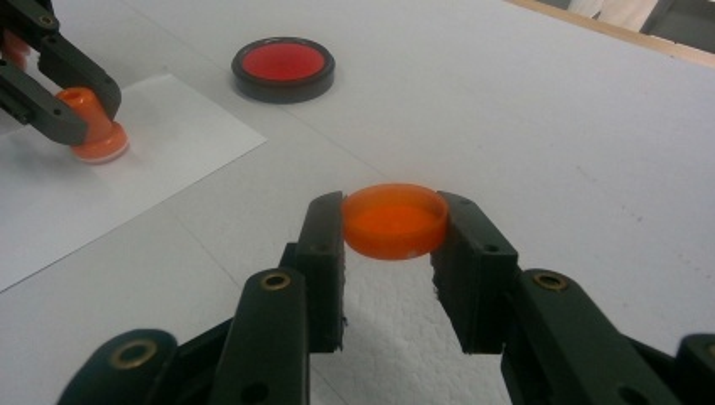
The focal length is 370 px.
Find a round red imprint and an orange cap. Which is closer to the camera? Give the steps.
Round red imprint: pixel (282, 63), depth ≈ 24.7 cm
Orange cap: pixel (105, 145), depth ≈ 18.6 cm
Comparison: 18.6 < 24.7
Answer: orange cap
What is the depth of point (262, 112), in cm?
22.8
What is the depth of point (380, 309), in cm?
14.4
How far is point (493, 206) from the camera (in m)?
0.18
